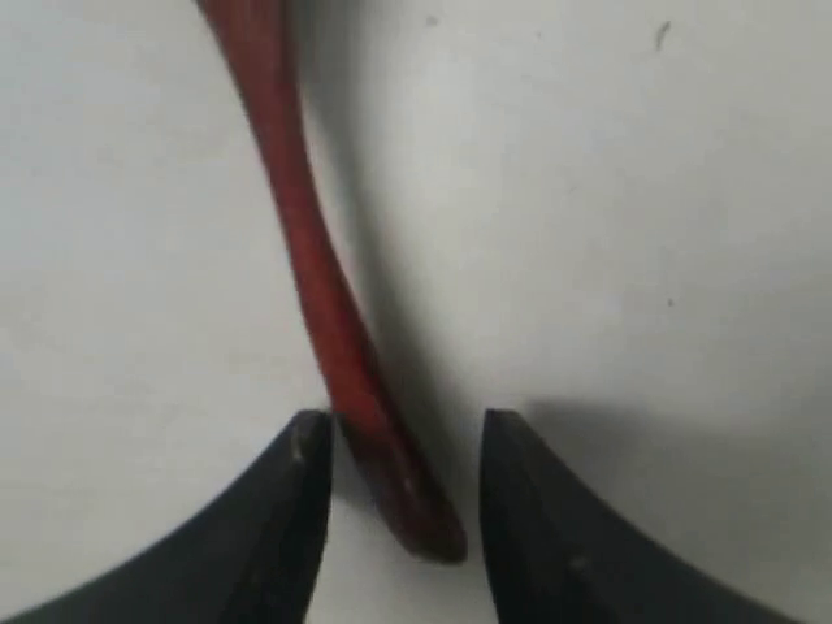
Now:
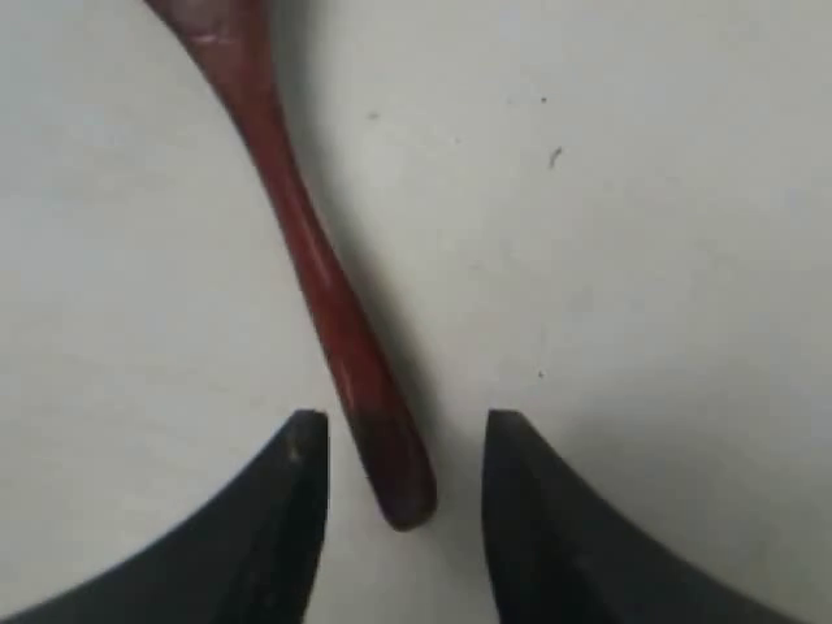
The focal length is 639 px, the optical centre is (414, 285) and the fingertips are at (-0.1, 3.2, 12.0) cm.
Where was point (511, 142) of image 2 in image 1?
[605, 27]
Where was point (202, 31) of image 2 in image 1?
out of view
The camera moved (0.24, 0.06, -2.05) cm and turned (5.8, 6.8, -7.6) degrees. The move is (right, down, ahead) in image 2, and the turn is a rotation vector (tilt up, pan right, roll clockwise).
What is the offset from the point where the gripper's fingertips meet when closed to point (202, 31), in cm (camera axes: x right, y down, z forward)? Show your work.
Match in image 1: out of view, so can't triangulate
Depth ≈ 11.3 cm
Right of the camera = (x - centre x) * depth / focal length = (202 - 414) * 11.3 / 639 = -3.7 cm
Down from the camera = (y - centre y) * depth / focal length = (31 - 285) * 11.3 / 639 = -4.5 cm
From the fingertips = (right, down, depth) - fingertips = (-3.7, -4.5, 11.3) - (-0.1, 3.2, 12.0) = (-3.6, -7.7, -0.7) cm
Is that point where the fingertips would close? no
